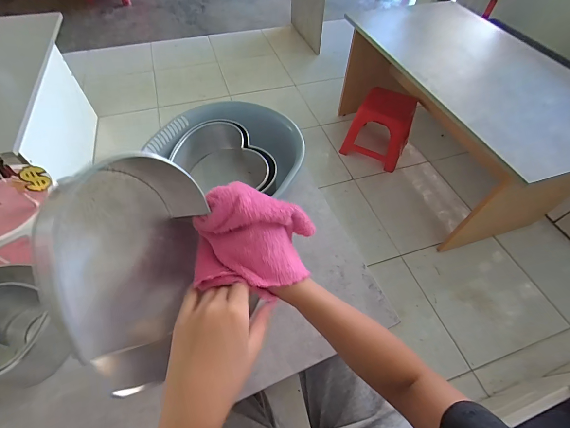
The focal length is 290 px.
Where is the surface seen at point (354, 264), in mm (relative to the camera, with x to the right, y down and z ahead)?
(130, 94, 534)

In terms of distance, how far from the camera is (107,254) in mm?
288

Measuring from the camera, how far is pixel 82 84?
1.62 metres

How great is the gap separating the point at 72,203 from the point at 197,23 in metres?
2.44

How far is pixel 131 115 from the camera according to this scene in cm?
152.4

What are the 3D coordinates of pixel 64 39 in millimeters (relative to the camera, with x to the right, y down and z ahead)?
(-1483, -1178, 1924)

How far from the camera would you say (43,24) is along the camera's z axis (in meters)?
1.11

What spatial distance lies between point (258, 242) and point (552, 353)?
1242mm

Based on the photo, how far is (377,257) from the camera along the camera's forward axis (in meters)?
1.23

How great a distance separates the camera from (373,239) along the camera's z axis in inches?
48.18

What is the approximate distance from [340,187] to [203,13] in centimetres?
196.7

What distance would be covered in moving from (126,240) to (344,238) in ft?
1.28

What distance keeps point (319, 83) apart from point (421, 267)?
1.46m

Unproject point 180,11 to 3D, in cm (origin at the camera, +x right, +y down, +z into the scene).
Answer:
(-84.1, -162.6, 229.1)

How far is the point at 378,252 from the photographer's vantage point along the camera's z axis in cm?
121.6

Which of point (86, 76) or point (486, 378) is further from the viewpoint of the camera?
point (86, 76)

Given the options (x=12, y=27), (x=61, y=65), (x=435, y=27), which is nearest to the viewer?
(x=12, y=27)

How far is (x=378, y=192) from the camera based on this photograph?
55.65 inches

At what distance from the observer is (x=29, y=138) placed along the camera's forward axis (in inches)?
33.79

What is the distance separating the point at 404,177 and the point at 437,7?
0.86 m

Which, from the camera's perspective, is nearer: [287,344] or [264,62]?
[287,344]

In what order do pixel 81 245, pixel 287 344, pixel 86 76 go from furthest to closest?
pixel 86 76
pixel 287 344
pixel 81 245

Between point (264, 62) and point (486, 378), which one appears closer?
point (486, 378)
